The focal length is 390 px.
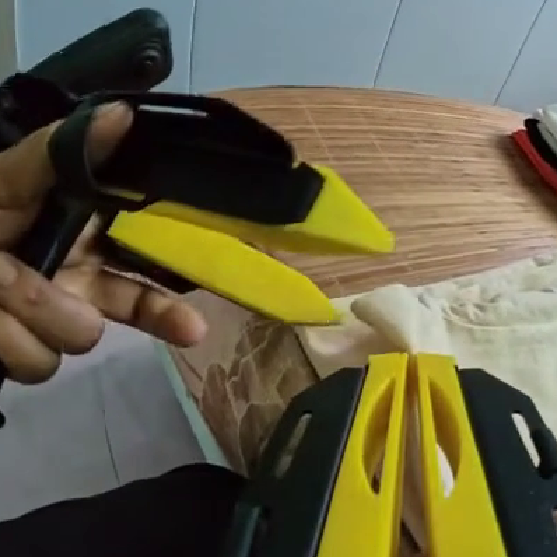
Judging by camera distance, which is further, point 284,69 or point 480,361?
point 284,69

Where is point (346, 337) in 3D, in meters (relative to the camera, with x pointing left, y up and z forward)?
(-0.051, -0.045, 0.294)

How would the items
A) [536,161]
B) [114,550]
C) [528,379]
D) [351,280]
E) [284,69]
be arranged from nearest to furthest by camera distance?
1. [114,550]
2. [528,379]
3. [351,280]
4. [536,161]
5. [284,69]

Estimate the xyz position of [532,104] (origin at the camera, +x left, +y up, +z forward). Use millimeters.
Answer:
(-1179, 976, 1646)

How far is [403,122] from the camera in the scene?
0.628m

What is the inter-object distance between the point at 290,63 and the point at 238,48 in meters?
0.189

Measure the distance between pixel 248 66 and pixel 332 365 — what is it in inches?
49.80

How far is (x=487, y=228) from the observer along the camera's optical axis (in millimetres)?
479

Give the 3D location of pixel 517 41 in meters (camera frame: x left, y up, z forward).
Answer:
(-0.915, 1.129, 1.389)

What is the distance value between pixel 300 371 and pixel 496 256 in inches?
11.74

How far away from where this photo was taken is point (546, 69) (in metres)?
1.511

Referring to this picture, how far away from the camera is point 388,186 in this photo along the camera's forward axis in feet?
1.647

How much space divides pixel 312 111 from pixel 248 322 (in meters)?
0.383

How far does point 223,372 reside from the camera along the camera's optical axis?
392 millimetres

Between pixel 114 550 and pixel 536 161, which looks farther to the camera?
pixel 536 161

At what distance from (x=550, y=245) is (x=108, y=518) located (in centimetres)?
61.0

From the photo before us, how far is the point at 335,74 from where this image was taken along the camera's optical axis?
137.3 centimetres

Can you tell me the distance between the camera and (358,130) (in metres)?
0.581

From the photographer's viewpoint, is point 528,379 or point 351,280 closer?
point 528,379

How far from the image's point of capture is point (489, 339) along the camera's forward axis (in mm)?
300

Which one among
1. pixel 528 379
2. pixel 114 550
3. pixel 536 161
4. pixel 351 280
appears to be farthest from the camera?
pixel 536 161

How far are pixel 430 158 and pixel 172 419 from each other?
0.911 meters

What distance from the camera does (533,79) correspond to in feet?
5.081
